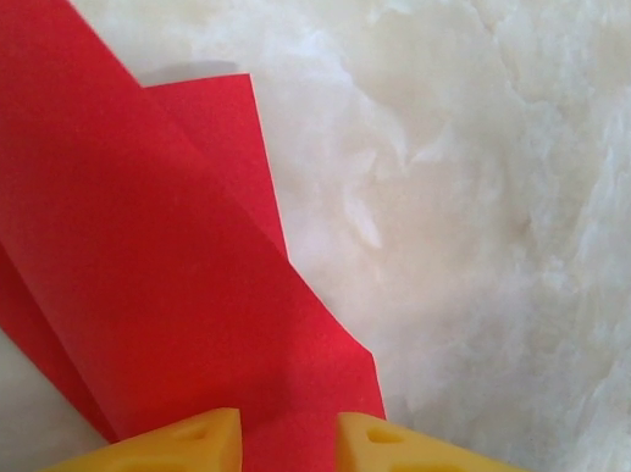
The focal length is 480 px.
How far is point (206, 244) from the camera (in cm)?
9.0
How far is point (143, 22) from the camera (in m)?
0.088
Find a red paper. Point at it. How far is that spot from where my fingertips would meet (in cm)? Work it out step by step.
Where the fingertips would meet: pixel (290, 432), depth ≈ 9.4 cm
Red paper: pixel (178, 311), depth ≈ 8.8 cm
Ahead = object depth - fingertip depth = 8.8 - 9.4 = -0.6 cm
Right of the fingertips ≈ -2.0 cm
Down from the fingertips ≈ -2.4 cm
Straight-line distance = √(ahead² + right² + down²) = √((-0.6)² + (-2.0)² + (-2.4)²) = 3.2 cm
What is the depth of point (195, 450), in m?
0.073
